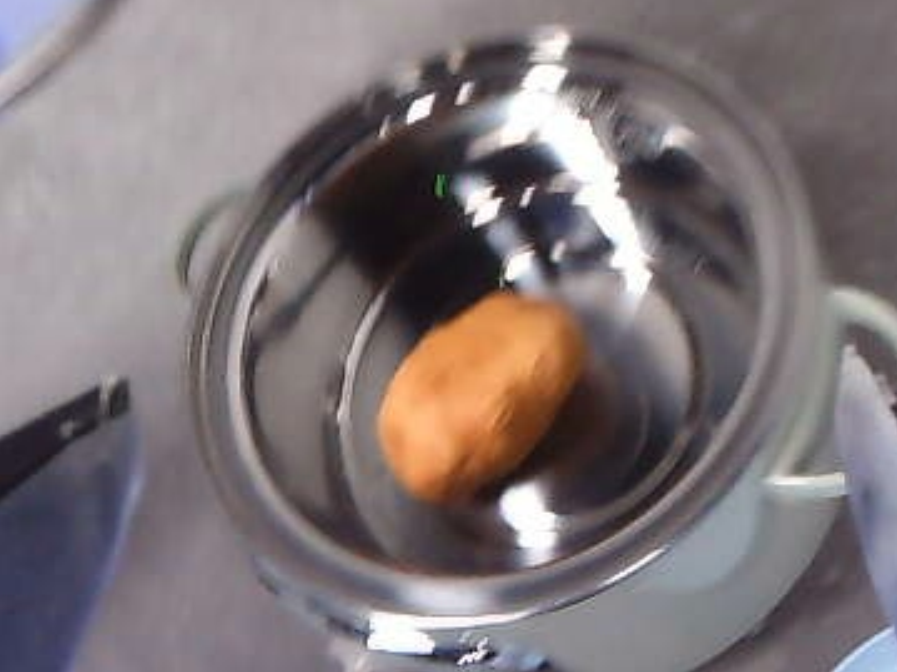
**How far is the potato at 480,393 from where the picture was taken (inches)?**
The distance from the camera to the potato at 480,393 is 16.4 inches.

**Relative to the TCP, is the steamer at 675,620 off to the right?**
yes

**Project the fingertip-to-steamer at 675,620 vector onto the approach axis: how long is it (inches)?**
Along the tool axis, the steamer at 675,620 sits beyond the tool tip by 7.2 inches.

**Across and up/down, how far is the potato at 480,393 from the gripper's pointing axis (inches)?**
In the tool frame, pointing the fingers straight at the potato at 480,393 calls for a shift of 0.2 inches left and 5.9 inches down.

